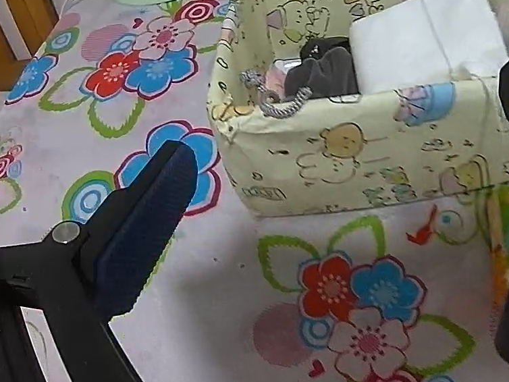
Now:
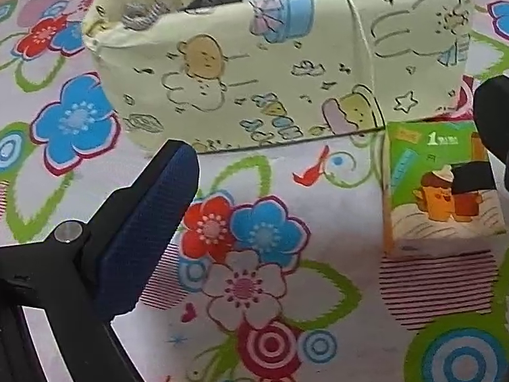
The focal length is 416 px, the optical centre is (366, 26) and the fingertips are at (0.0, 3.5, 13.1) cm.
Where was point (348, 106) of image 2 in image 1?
[462, 172]
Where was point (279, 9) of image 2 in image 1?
[423, 98]
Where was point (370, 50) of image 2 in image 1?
[493, 128]
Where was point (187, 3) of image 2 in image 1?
[287, 60]
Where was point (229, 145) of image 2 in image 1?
[345, 207]
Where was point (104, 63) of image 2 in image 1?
[238, 145]
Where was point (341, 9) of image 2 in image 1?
[478, 96]
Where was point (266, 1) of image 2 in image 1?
[412, 90]
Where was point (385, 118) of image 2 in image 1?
[491, 180]
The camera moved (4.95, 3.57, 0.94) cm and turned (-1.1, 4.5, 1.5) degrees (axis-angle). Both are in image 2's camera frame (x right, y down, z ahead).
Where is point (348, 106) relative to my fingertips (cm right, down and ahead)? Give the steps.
In image 1: (462, 172)
Lens distortion: too large to triangulate
Estimated depth: about 22.2 cm
Right of the camera = (x - centre x) * depth / focal length = (348 - 366) * 22.2 / 416 = -1.0 cm
Down from the camera = (y - centre y) * depth / focal length = (106 - 26) * 22.2 / 416 = 4.3 cm
From the fingertips = (right, down, depth) - fingertips = (-1.0, 4.3, 22.2) - (0.0, 3.5, 13.1) = (-1.0, 0.8, 9.1) cm
Between the fingers? no
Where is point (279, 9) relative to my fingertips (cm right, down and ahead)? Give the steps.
In image 1: (423, 98)
Lens distortion: small
Corrected for the turn = (423, 98) rotated by (1.1, -4.5, -1.5) degrees = (392, 88)
Parallax in x = 392 - 279 = 113 px
Pixels from centre = 392 - 366 = 26 px
Depth = (focal length * move right - pixels from centre * move ahead) / parallax = (416 * 4.95 - 26 * 0.94) / 113 = (2059.2 - 24.44) / 113 = 2034.76 / 113 = 18.0 cm
Right of the camera = (x - centre x) * depth / focal length = (279 - 366) * 18.0 / 416 = -3.8 cm
Down from the camera = (y - centre y) * depth / focal length = (9 - 26) * 18.0 / 416 = -0.7 cm
From the fingertips = (right, down, depth) - fingertips = (-3.8, -0.7, 18.0) - (0.0, 3.5, 13.1) = (-3.8, -4.2, 4.9) cm
Between the fingers? no
